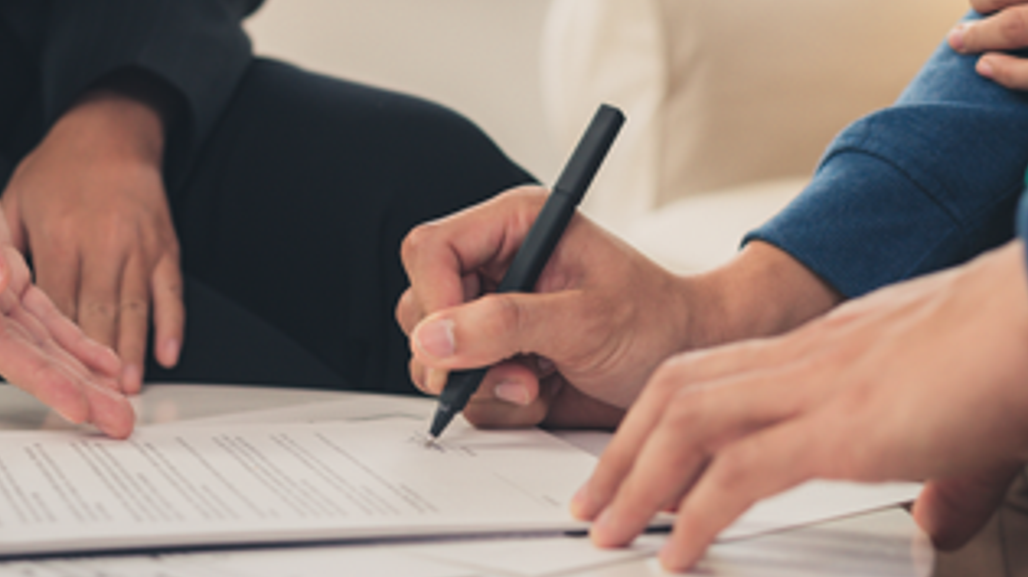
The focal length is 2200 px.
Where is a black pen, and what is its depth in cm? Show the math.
Position in the image: (540, 242)
Endpoints: (432, 438), (615, 109)
Apparent size = √((615 - 432)² + (438 - 109)²) = 376 px
True size ≈ 14.6 cm
Depth = focal length · true size / apparent size = 2200 · 14.6 / 376 = 85.4 cm
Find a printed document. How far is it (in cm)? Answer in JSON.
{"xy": [148, 490], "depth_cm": 73.6}
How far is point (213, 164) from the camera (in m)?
1.115
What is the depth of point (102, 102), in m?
1.081
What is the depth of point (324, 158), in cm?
109.7
